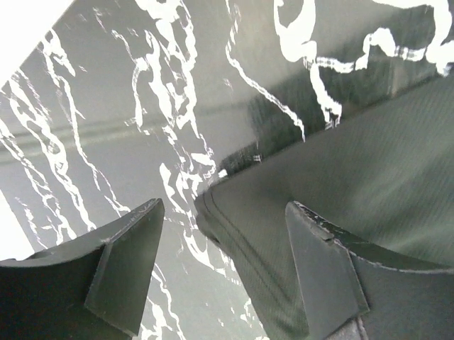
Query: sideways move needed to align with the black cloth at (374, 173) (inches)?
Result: Roughly 2.9 in to the right.
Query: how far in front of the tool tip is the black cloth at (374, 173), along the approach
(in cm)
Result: The black cloth at (374, 173) is 0.6 cm ahead.
